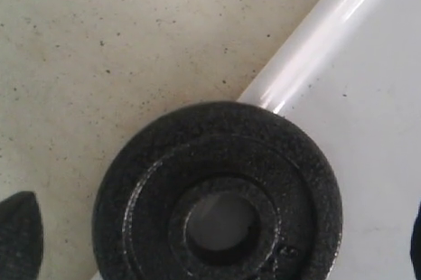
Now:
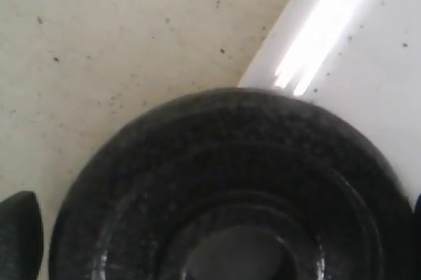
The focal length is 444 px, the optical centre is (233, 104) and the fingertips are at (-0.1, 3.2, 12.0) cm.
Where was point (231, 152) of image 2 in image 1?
[229, 141]
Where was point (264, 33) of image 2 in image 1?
[253, 74]
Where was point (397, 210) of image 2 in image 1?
[330, 192]
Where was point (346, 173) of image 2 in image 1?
[300, 164]
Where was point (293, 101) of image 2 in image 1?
[272, 114]
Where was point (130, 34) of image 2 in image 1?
[162, 62]
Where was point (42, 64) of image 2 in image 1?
[96, 73]
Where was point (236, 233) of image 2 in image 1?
[224, 198]
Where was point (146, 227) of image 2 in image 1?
[165, 186]
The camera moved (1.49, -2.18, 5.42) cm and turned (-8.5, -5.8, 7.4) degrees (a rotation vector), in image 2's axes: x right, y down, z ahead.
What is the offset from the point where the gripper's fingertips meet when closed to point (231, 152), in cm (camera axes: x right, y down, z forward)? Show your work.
Match in image 1: (229, 141)
Lens distortion: small
Without the rotation = (229, 141) rotated by (8.5, 5.8, -7.4) degrees = (275, 72)
Disparity in y = 72 - 152 = -80 px
Pixels from centre = 72 - 104 = -32 px
Depth = (focal length * move down - pixels from centre * move ahead) / disparity = (444 * (-2.18) - (-32) * 5.42) / (-80) = (-967.92 - (-173.44)) / (-80) = -794.48 / (-80) = 9.9 cm
Right of the camera = (x - centre x) * depth / focal length = (231 - 233) * 9.9 / 444 = 0.0 cm
Down from the camera = (y - centre y) * depth / focal length = (152 - 104) * 9.9 / 444 = 1.1 cm
From the fingertips = (right, down, depth) - fingertips = (0.0, 1.1, 9.9) - (-0.1, 3.2, 12.0) = (0.1, -2.1, -2.1) cm
Between the fingers? no
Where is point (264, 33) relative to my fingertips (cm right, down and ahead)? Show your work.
Match in image 1: (253, 74)
Lens distortion: small
Without the rotation = (253, 74) rotated by (8.5, 5.8, -7.4) degrees = (291, 1)
Disparity in y = 1 - 33 = -32 px
Pixels from centre = 1 - 104 = -103 px
Depth = (focal length * move down - pixels from centre * move ahead) / disparity = (444 * (-2.18) - (-103) * 5.42) / (-32) = (-967.92 - (-558.26)) / (-32) = -409.66 / (-32) = 12.8 cm
Right of the camera = (x - centre x) * depth / focal length = (264 - 233) * 12.8 / 444 = 0.9 cm
Down from the camera = (y - centre y) * depth / focal length = (33 - 104) * 12.8 / 444 = -2.0 cm
From the fingertips = (right, down, depth) - fingertips = (0.9, -2.0, 12.8) - (-0.1, 3.2, 12.0) = (1.0, -5.2, 0.8) cm
Between the fingers? no
